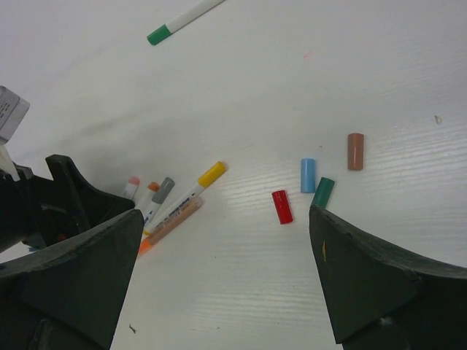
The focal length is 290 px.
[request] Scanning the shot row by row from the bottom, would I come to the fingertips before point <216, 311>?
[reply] No
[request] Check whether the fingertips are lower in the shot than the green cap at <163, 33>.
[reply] Yes
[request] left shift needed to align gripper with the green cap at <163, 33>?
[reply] Yes
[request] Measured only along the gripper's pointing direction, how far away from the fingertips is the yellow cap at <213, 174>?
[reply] 4.4 in
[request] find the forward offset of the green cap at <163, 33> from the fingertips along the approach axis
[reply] 10.6 in
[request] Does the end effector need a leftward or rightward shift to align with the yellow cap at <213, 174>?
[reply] Left
